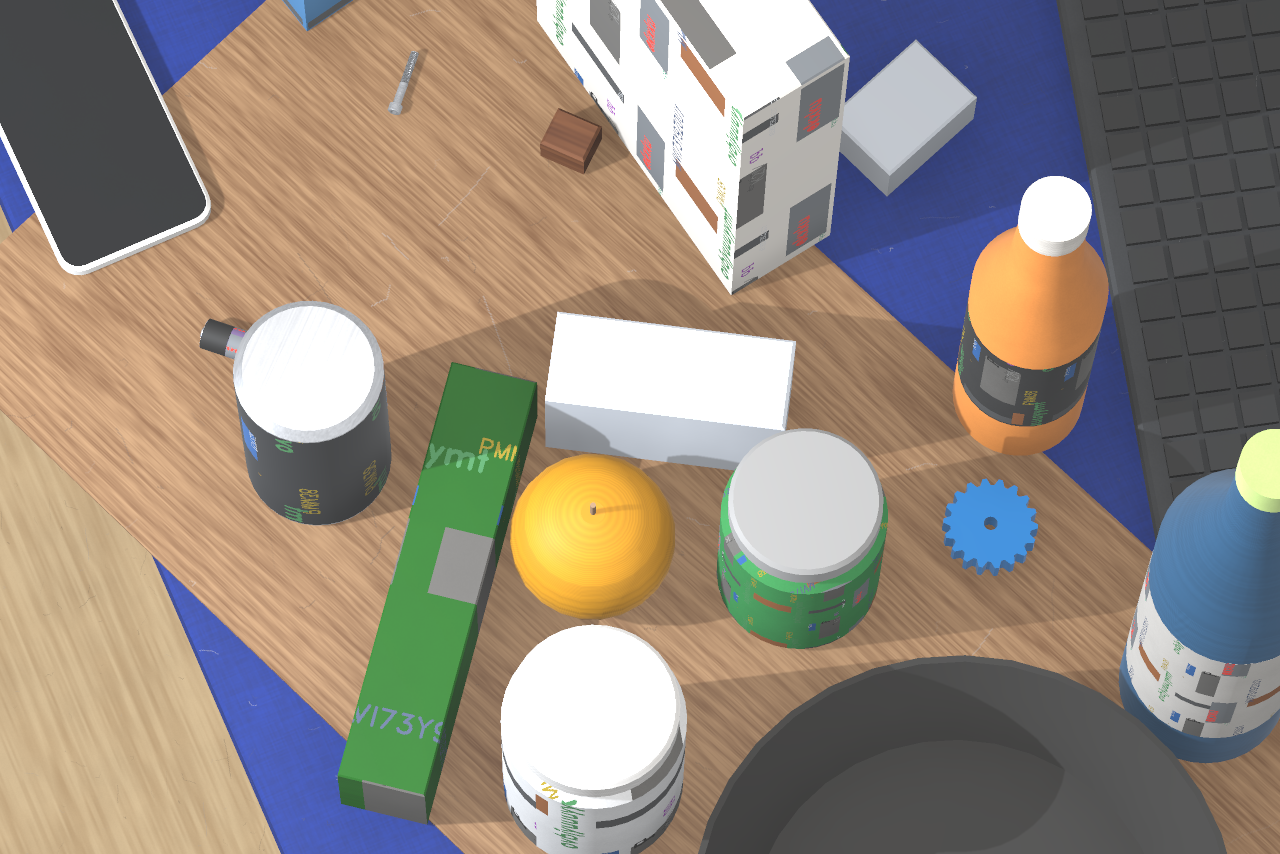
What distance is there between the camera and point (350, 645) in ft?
8.856

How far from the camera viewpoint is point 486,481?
2.677 meters

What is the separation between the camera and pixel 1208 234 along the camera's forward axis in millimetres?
2755

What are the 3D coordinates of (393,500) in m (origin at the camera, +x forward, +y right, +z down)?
(2.722, -0.112, 0.033)

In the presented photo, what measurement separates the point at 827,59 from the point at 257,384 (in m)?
0.287

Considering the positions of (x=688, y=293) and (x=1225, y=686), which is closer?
(x=1225, y=686)

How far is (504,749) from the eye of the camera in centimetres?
259.2

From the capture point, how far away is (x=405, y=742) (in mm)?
2636

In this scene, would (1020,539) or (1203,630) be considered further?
(1020,539)

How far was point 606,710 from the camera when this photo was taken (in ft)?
8.422

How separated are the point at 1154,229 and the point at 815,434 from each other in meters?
0.227

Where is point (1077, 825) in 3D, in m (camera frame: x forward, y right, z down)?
(2.671, 0.195, 0.178)

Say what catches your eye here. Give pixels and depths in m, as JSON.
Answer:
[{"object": "jar", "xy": [593, 743], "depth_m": 2.562}, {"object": "can", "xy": [313, 412], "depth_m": 2.607}]

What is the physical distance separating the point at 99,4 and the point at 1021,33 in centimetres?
43.1

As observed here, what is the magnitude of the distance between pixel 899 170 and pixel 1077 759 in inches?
11.41

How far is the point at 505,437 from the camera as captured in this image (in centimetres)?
268.4

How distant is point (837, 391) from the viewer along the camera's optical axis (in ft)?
8.997
